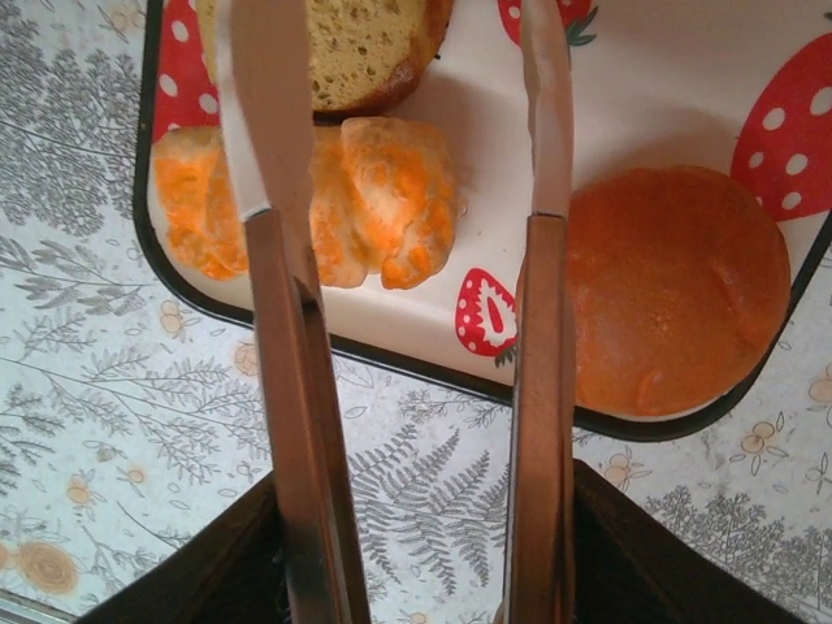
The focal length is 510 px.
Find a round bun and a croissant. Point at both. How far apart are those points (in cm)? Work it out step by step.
Round bun: at (680, 282), depth ≈ 15.7 cm
Croissant: at (385, 207), depth ≈ 16.9 cm
Gap across the image ≈ 9.6 cm
Depth gap = 16.9 − 15.7 = 1.2 cm
Straight-line distance = √(gap across the image² + depth gap²) = √(9.6² + 1.2²) = 9.7 cm
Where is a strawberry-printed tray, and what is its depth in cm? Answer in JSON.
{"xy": [720, 85], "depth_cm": 18.3}
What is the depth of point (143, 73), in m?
0.20
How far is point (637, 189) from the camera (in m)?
0.17
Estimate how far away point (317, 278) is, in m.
0.09
